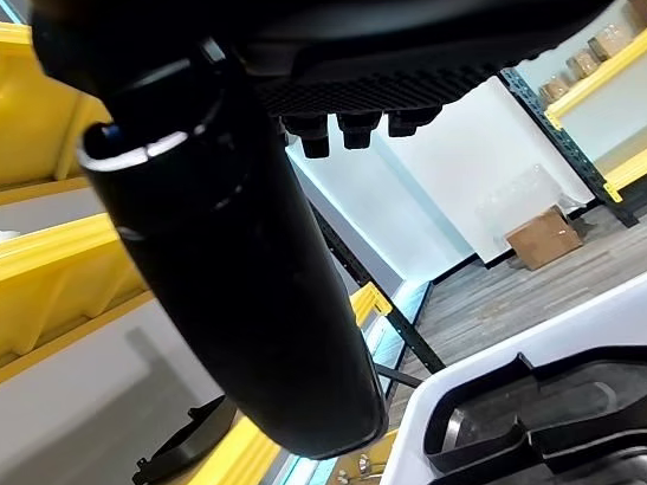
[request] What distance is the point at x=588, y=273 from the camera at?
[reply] 1.527 m
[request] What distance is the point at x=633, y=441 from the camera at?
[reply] 0.314 m
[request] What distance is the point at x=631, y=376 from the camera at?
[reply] 0.386 m
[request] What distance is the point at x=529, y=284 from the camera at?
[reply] 1.784 m
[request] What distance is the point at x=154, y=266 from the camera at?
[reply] 0.055 m
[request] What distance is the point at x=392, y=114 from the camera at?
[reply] 0.098 m
